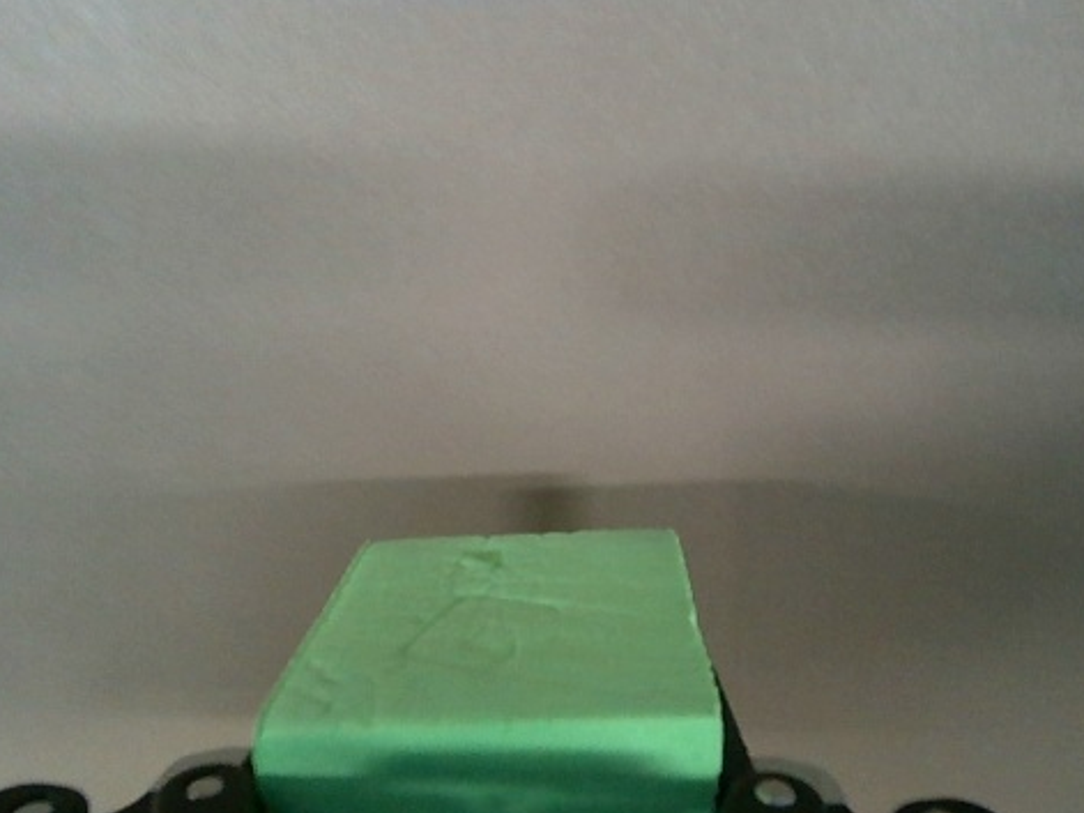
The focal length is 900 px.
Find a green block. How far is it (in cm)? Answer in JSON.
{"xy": [489, 745], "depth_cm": 10.6}
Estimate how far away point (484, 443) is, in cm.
20.6
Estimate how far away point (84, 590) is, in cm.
21.9
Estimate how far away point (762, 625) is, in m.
0.22
